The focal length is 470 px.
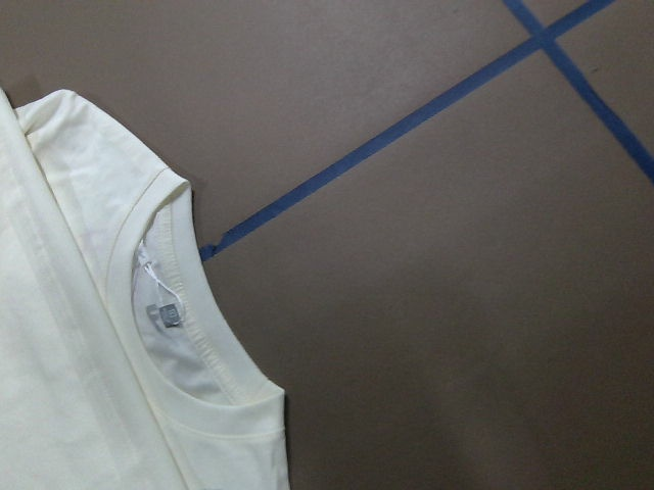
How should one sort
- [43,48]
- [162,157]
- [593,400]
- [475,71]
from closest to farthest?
[593,400]
[475,71]
[162,157]
[43,48]

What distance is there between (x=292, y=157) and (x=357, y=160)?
0.046 metres

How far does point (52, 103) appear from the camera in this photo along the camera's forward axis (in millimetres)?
386

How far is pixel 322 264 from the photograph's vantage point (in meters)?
0.313

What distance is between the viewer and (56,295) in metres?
0.352

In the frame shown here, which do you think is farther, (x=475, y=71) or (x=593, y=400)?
(x=475, y=71)

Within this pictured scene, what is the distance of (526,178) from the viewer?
296 mm

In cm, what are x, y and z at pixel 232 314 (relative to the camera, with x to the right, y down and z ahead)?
(-6.5, 4.8, 31.9)

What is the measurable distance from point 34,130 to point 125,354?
207 millimetres

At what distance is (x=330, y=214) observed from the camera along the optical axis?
12.52 inches

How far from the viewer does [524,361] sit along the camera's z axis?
279 mm

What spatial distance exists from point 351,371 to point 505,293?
0.106 m

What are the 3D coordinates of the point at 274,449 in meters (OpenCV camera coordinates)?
(-0.034, 0.130, 0.297)

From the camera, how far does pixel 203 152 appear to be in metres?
0.348

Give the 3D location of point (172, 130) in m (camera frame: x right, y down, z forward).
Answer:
(-0.118, -0.086, 0.358)

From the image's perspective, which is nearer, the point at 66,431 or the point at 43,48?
the point at 66,431

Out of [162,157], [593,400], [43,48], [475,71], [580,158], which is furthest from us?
[43,48]

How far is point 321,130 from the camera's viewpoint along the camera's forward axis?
33.1cm

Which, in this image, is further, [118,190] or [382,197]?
[118,190]

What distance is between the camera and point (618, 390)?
0.266m

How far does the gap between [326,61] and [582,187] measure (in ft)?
0.627

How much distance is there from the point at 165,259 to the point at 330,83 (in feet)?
0.564

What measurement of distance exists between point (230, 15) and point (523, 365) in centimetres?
32.5
